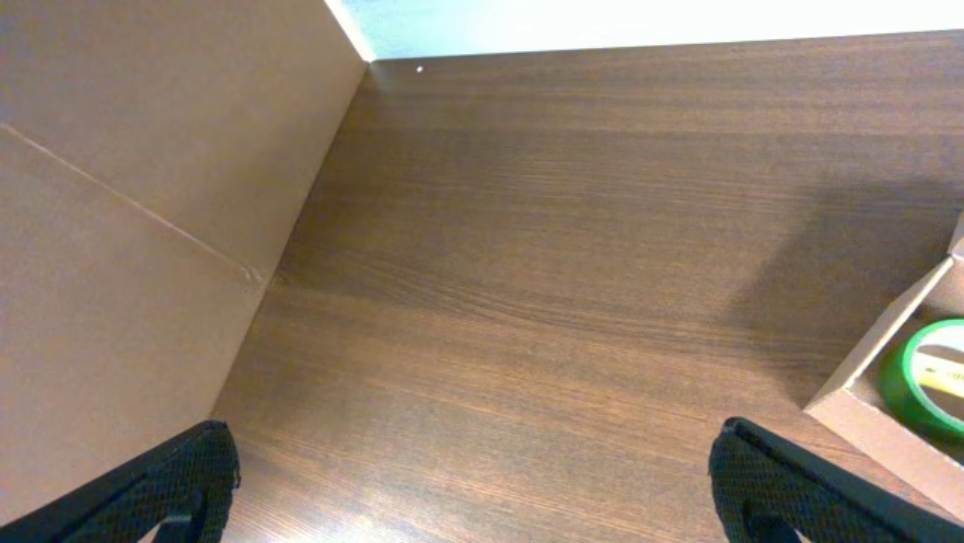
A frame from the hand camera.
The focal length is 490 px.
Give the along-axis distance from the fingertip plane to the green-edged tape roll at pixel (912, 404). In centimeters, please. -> 22.6
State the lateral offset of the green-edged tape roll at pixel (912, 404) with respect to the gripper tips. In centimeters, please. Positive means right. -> 33.7
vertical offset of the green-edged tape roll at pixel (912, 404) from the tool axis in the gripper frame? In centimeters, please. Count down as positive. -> 18.9
